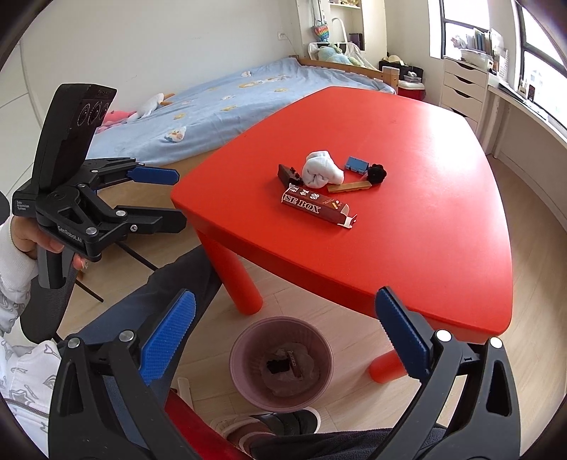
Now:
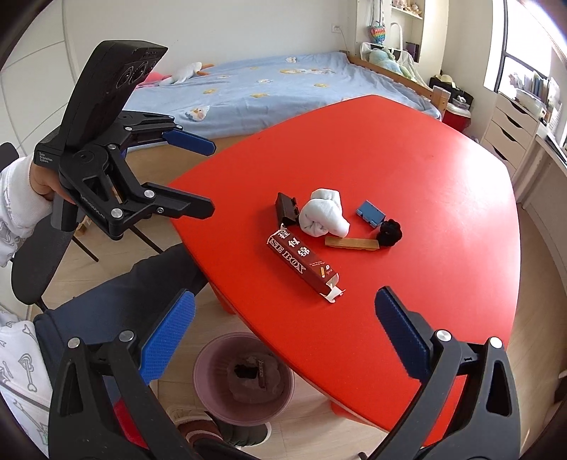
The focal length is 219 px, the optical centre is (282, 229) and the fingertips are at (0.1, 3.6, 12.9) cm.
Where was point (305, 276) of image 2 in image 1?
[321, 213]
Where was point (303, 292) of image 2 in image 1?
[323, 227]
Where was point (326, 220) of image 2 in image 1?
[325, 169]
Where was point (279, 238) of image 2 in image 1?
[291, 192]
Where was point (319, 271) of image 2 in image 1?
[332, 206]
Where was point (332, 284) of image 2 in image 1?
[345, 213]
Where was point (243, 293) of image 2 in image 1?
[273, 240]
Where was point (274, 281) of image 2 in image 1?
[297, 225]
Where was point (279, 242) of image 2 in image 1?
[293, 195]
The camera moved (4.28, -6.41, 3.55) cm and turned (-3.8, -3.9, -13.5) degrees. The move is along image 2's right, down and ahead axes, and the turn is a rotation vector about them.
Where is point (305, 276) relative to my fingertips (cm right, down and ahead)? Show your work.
In image 1: (321, 213)
Lens distortion: small
With the camera's turn undone = (321, 213) rotated by (3.8, 3.9, 13.5) degrees = (341, 210)
Disparity in y = 210 − 276 = -66 px
Pixels from centre = 210 − 229 = -19 px
Depth = (focal length × move down − pixels from centre × move ahead) ÷ disparity = (219 × (-6.41) − (-19) × 3.55) ÷ (-66) = (-1403.79 − (-67.45)) ÷ (-66) = -1336.34 ÷ (-66) = 20.2 cm
Right of the camera = (x − centre x) × depth ÷ focal length = (305 − 282) × 20.2 ÷ 219 = 2.1 cm
Down from the camera = (y − centre y) × depth ÷ focal length = (276 − 229) × 20.2 ÷ 219 = 4.3 cm
Offset = (right, down, depth) − fingertips = (2.1, 4.3, 20.2) − (0.1, 3.6, 12.9) = (2.0, 0.7, 7.3) cm
Would the fingertips close on that exact spot? no
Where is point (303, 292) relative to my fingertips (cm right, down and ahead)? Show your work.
In image 1: (323, 227)
Lens distortion: small
With the camera's turn undone = (323, 227) rotated by (3.8, 3.9, 13.5) degrees = (340, 224)
Disparity in y = 224 − 292 = -68 px
Pixels from centre = 224 − 229 = -5 px
Depth = (focal length × move down − pixels from centre × move ahead) ÷ disparity = (219 × (-6.41) − (-5) × 3.55) ÷ (-68) = (-1403.79 − (-17.75)) ÷ (-68) = -1386.04 ÷ (-68) = 20.4 cm
Right of the camera ≈ 2.0 cm
Down from the camera ≈ 6.0 cm
Offset = (right, down, depth) − fingertips = (2.0, 6.0, 20.4) − (0.1, 3.6, 12.9) = (1.9, 2.4, 7.5) cm
Would the fingertips close on that exact spot? no
